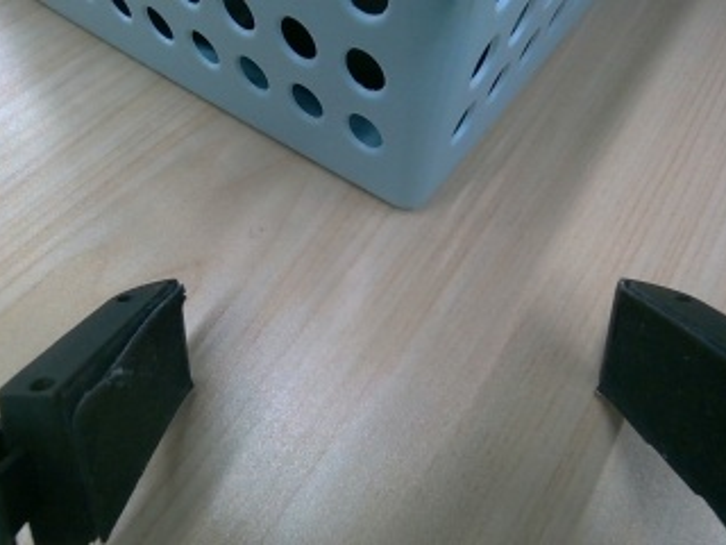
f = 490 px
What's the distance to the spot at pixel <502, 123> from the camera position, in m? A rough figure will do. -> Approx. 0.13m.
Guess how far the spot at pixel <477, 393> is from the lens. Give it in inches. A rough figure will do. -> Approx. 4in.
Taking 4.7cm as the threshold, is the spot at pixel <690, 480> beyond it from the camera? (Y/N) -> Y.
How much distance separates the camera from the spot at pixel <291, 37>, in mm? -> Approx. 99mm.
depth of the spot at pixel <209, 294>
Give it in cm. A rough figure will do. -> Approx. 11cm.
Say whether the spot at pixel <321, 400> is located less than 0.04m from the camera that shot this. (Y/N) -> N.
